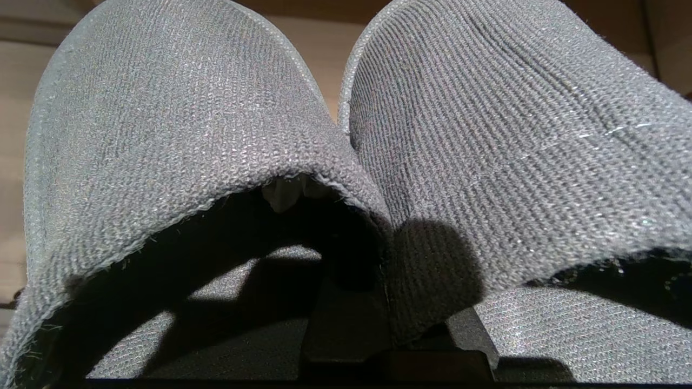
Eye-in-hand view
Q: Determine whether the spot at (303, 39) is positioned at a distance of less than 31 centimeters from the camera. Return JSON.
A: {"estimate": false}
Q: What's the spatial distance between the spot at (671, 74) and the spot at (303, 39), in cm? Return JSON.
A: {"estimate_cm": 81.1}
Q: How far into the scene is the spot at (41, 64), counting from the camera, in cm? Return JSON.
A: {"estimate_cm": 71.2}
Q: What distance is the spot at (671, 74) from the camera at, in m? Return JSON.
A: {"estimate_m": 0.749}
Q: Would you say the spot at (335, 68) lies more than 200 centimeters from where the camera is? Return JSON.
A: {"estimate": false}
